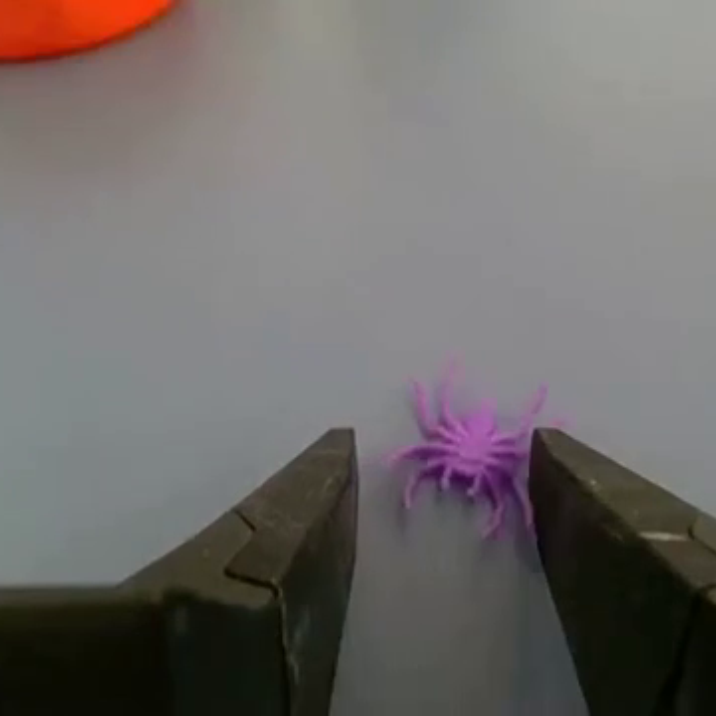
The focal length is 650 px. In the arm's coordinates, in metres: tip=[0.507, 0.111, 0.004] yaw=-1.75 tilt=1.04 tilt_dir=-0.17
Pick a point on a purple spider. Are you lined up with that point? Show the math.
Purple spider: at (470, 456)
Going straight down, the gripper lands at: (440, 471)
Error right in the picture ≈ 0.006 m
Error up in the picture ≈ 0.003 m
Picture right, in the arm's axes = (cos(yaw), sin(yaw)) = (cos(-1.75), sin(-1.75)) = (-0.178, -0.984)
Picture up, in the arm's axes = (-sin(yaw), cos(yaw)) = (0.984, -0.178)
Move = error right × picture right + error up × picture up = 0.006 × (-0.178, -0.984) + 0.003 × (0.984, -0.178) = (0.002, -0.006) m
Goal = tip + move = (0.507, 0.111) + (0.002, -0.006) = (0.509, 0.105) m
Length of the move = √(0.002² + (-0.006)²) = 0.006 m
Lined up (within 0.02 m)? 0.006 < 0.02, so yes
